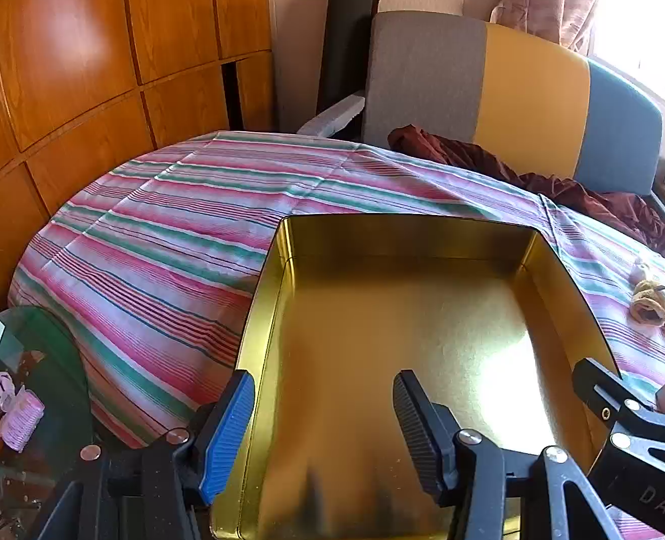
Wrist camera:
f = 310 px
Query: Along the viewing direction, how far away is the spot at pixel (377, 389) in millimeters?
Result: Approx. 214 mm
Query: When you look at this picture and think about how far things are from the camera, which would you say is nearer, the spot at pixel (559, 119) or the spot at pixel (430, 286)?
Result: The spot at pixel (430, 286)
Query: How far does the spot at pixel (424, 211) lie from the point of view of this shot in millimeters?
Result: Approx. 389 mm
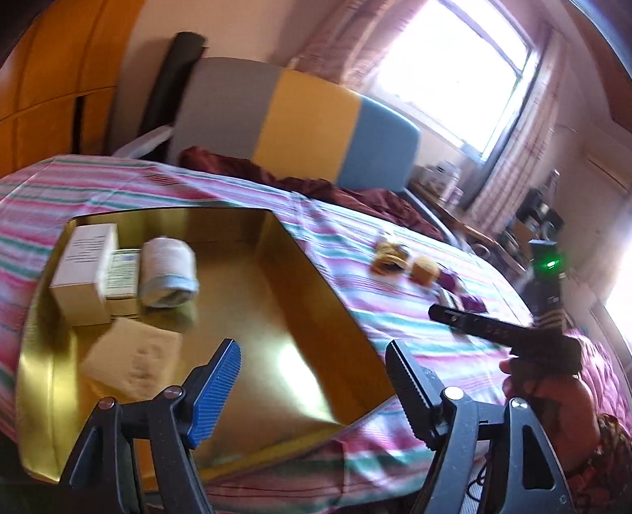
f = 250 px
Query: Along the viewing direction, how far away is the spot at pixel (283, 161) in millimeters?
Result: Approx. 995 mm
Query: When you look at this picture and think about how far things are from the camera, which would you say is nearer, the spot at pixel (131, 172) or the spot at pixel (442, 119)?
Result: The spot at pixel (131, 172)
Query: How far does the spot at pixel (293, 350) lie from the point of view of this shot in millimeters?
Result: Approx. 228 mm
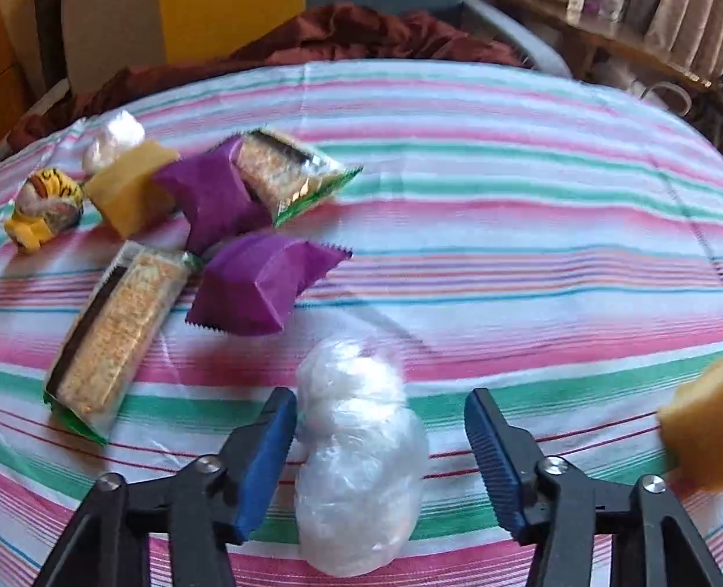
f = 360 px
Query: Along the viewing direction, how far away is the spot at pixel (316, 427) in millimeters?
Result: Approx. 98 mm
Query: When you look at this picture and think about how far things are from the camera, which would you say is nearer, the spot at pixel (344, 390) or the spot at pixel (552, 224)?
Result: The spot at pixel (344, 390)
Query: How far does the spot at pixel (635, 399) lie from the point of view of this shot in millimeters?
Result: Approx. 128 mm
